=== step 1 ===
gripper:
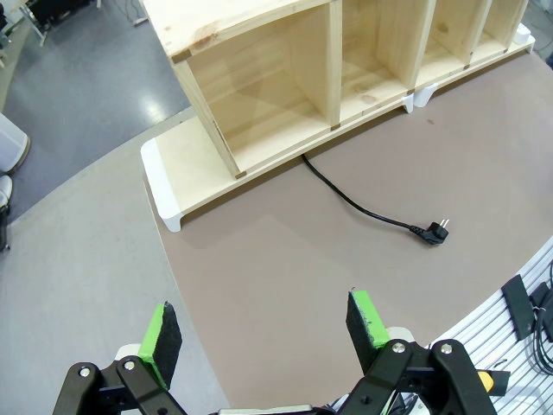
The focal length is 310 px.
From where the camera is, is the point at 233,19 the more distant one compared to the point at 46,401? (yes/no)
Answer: no
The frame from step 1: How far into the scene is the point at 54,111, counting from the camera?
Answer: 1.931 m
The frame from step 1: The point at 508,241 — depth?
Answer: 0.482 m
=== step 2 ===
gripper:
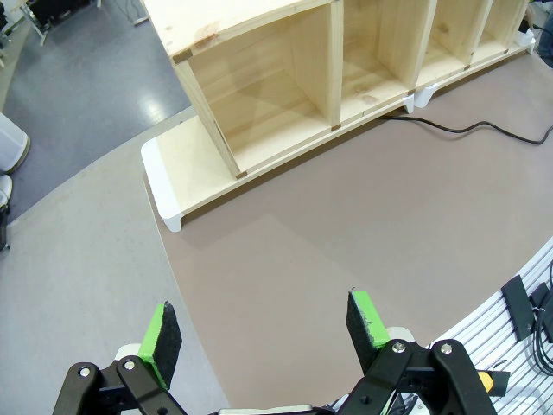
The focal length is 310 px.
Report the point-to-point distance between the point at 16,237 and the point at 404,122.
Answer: 2.319 m
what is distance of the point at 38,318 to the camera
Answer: 1.396 m
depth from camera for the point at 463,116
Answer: 0.592 m
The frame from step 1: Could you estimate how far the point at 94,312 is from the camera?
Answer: 1.389 m
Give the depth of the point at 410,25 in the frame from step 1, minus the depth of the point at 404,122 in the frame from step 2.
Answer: -0.174 m
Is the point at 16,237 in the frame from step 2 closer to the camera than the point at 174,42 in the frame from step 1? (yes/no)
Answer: no
